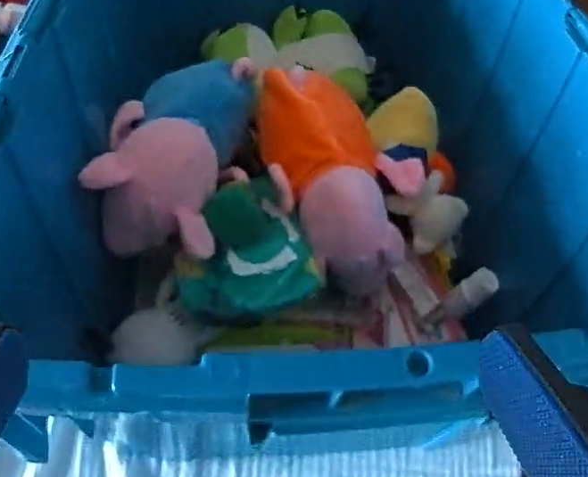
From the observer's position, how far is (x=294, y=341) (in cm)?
40.4

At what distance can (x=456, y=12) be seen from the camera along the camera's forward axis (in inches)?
20.77

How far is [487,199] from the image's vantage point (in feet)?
1.573

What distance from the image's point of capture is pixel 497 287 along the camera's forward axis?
17.57 inches

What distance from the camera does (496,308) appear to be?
17.94 inches

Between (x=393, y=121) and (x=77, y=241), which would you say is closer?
(x=77, y=241)

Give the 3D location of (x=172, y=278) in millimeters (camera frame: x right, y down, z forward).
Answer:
(-93, 32, 420)

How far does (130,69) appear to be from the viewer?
1.564ft

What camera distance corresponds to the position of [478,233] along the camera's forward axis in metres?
0.495

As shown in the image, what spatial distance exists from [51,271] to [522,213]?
35.4 centimetres

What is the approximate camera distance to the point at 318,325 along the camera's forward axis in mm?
415

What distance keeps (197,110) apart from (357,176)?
0.437 feet

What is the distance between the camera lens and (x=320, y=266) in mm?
395

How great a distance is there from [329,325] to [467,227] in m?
0.183

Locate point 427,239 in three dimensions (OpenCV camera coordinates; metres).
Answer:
(0.114, 0.002, 0.463)

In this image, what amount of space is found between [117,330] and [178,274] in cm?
6.6

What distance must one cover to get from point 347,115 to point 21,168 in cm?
27.3

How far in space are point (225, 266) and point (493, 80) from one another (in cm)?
29.0

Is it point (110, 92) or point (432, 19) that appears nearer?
point (110, 92)

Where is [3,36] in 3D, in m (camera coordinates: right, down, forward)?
(-0.419, -0.282, 0.674)
